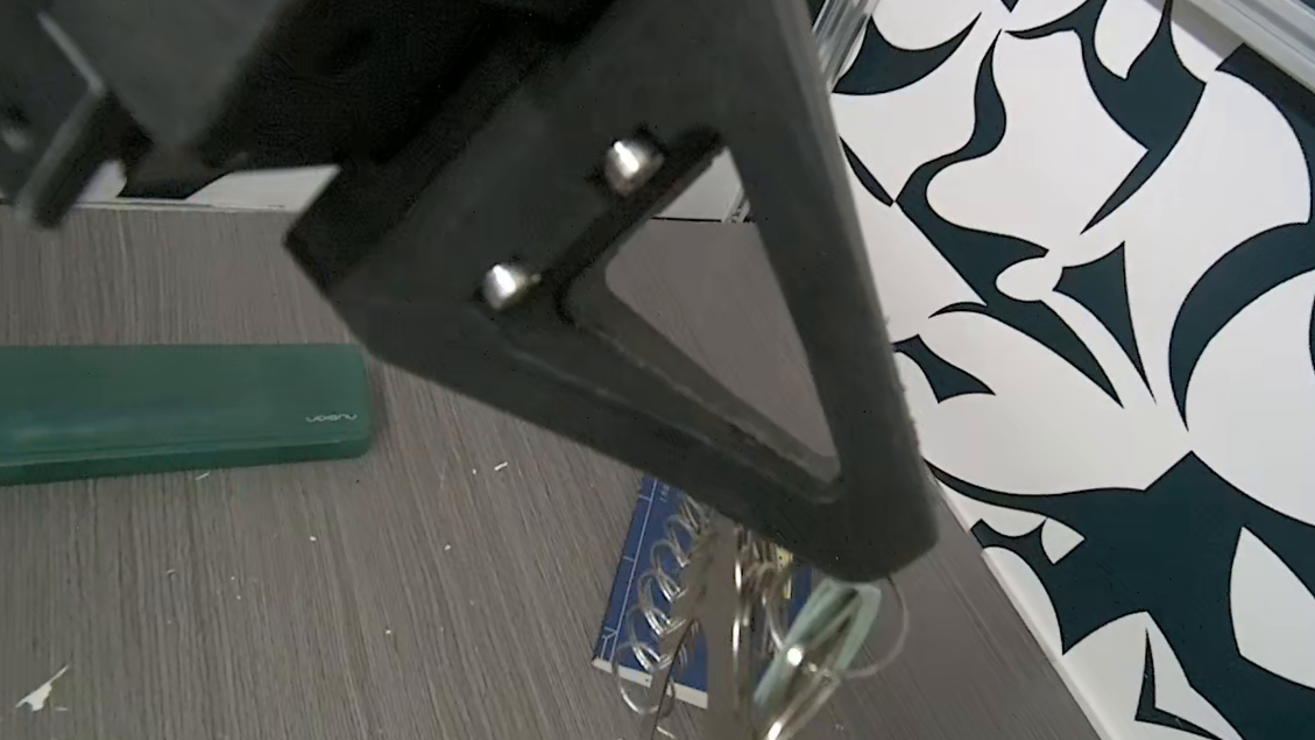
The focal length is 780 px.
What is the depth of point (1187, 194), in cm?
55.6
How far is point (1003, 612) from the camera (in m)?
0.63
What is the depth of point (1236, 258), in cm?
53.4
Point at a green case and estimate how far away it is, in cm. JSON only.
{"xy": [46, 410], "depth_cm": 41.0}
